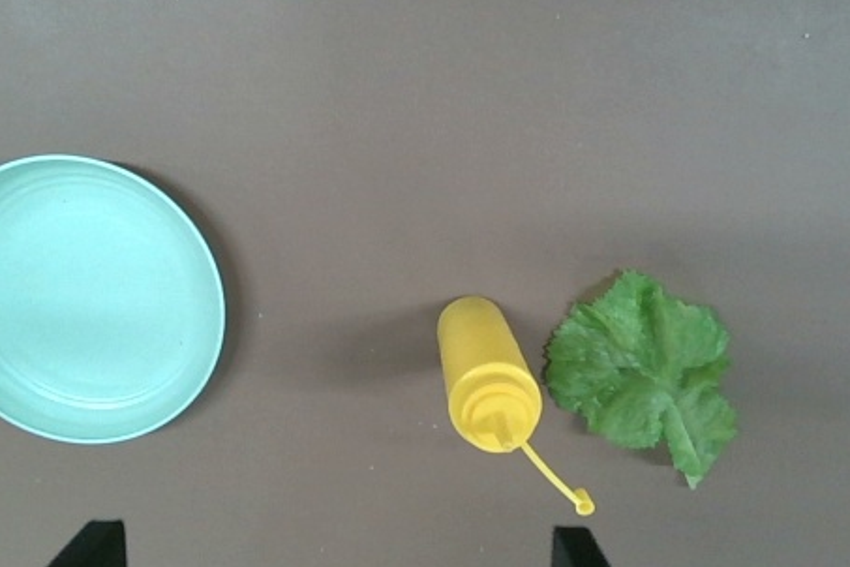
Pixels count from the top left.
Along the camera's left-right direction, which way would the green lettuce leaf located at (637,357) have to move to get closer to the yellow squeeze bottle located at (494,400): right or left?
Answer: left
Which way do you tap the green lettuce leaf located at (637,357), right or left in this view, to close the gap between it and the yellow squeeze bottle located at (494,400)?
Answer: left
